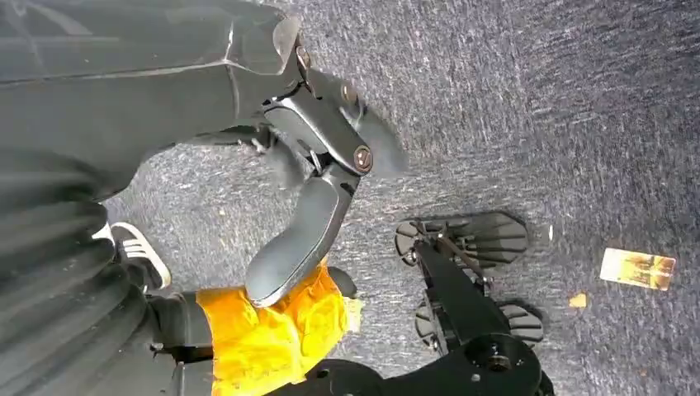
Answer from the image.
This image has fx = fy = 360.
Not the length, the width: how wide is the card? Round it. Answer in a sentence.

The real width of the card is roughly 5 cm.

how far away is the card from the camera in this shot
Round it. Answer in a sentence.

From the lens, the card is about 53 cm away.

